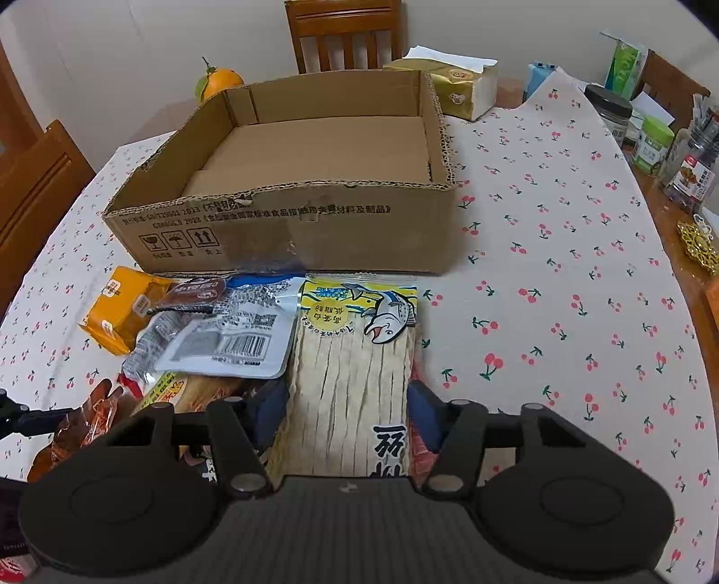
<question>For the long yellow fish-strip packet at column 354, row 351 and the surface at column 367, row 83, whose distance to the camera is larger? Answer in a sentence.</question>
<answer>In terms of distance to the camera, between the long yellow fish-strip packet at column 354, row 351 and the surface at column 367, row 83 the larger belongs to the surface at column 367, row 83.</answer>
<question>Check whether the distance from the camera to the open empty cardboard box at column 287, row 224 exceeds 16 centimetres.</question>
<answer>yes</answer>
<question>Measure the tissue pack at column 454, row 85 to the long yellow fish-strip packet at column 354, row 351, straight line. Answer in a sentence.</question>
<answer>The distance of the tissue pack at column 454, row 85 from the long yellow fish-strip packet at column 354, row 351 is about 34.9 centimetres.</answer>
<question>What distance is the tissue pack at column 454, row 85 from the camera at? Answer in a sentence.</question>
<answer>Relative to the camera, the tissue pack at column 454, row 85 sits at a depth of 32.2 centimetres.</answer>
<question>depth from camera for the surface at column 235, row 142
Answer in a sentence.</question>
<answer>The distance from the camera to the surface at column 235, row 142 is 35.2 centimetres.</answer>
